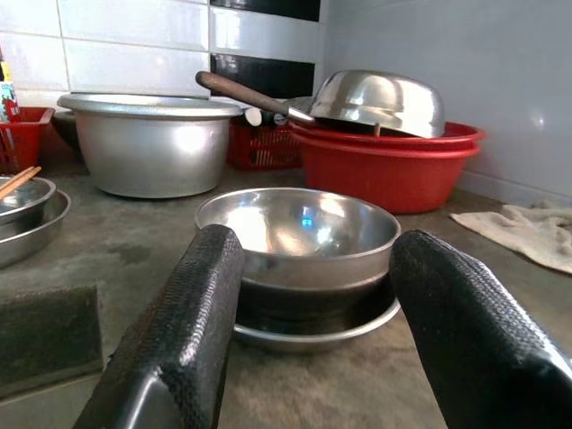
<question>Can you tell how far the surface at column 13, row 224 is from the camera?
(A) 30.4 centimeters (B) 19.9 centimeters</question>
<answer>A</answer>
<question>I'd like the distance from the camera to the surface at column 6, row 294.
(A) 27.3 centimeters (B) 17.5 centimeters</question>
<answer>A</answer>
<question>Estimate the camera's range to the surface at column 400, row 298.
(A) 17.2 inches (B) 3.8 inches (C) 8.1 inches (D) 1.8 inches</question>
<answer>B</answer>
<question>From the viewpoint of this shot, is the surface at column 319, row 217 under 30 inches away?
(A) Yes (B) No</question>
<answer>A</answer>
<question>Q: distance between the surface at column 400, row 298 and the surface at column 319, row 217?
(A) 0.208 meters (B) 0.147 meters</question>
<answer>A</answer>
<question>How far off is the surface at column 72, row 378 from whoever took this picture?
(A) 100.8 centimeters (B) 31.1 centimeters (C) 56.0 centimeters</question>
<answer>B</answer>
